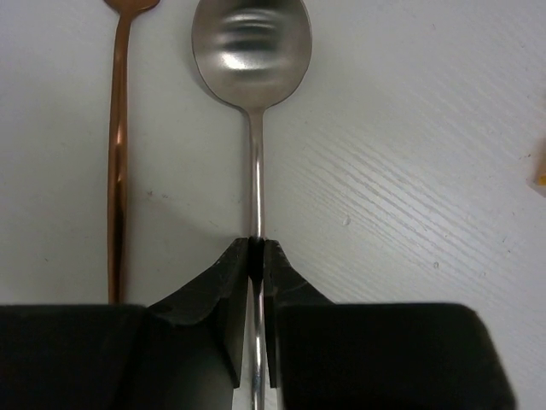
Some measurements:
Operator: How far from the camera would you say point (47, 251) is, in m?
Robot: around 0.150 m
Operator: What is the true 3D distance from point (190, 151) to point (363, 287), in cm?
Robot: around 10.3 cm
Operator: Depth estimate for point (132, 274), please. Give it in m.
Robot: around 0.152 m
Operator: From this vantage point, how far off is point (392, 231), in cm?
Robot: around 15.9 cm
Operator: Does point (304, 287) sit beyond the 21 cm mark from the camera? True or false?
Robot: false
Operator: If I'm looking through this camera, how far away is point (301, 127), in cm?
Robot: around 15.3 cm
